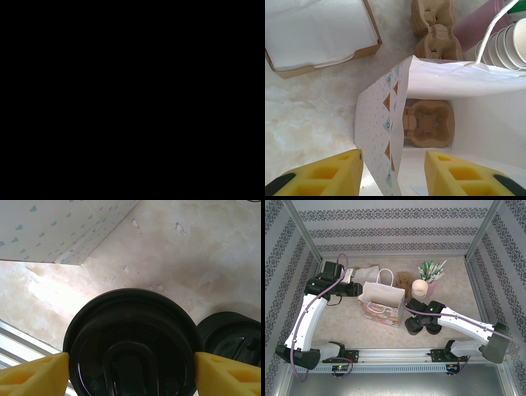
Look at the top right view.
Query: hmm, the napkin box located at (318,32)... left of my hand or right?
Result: Pretty sure it's left.
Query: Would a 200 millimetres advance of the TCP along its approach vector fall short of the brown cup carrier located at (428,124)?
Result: yes
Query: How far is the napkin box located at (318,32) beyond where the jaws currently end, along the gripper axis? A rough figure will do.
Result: 26 centimetres.
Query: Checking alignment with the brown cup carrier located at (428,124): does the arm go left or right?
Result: That's right.
